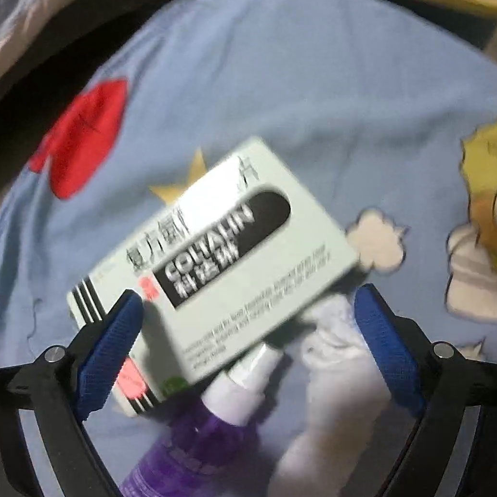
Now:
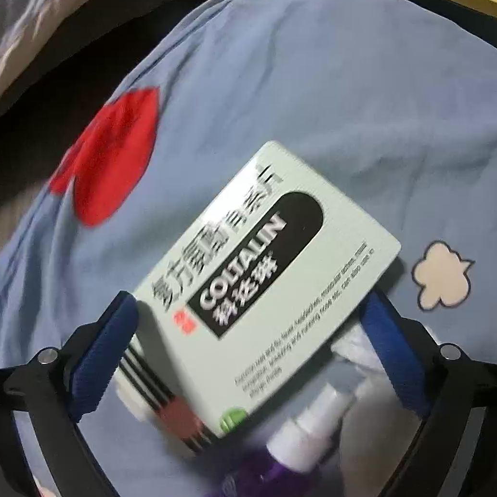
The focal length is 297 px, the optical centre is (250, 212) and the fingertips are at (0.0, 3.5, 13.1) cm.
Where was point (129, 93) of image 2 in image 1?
[101, 83]
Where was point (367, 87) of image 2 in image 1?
[312, 73]
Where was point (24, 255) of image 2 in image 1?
[6, 226]
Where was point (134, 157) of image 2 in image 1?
[103, 138]
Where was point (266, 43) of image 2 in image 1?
[224, 37]
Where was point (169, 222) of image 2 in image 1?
[127, 193]
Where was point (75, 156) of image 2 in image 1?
[52, 139]
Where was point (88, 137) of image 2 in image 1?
[64, 122]
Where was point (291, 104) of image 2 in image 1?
[241, 90]
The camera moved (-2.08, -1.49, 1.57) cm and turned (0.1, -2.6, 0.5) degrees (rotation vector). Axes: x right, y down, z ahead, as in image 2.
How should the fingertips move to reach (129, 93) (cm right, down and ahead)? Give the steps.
Same point in image 1: (101, 83)
Lens distortion: too large to triangulate
Depth ≈ 16.7 cm
Right of the camera ≈ -7.7 cm
Down from the camera ≈ -7.6 cm
Offset = (right, down, depth) - fingertips = (-7.7, -7.6, 16.7) - (0.0, 3.5, 13.1) = (-7.7, -11.1, 3.6) cm
Would closing now pinch that exact spot? no
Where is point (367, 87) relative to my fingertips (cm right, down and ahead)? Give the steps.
Same point in image 1: (312, 73)
Lens distortion: too large to triangulate
Depth ≈ 14.3 cm
Right of the camera ≈ 6.4 cm
Down from the camera ≈ -6.8 cm
Offset = (right, down, depth) - fingertips = (6.4, -6.8, 14.3) - (0.0, 3.5, 13.1) = (6.4, -10.3, 1.2) cm
Would closing now pinch that exact spot? no
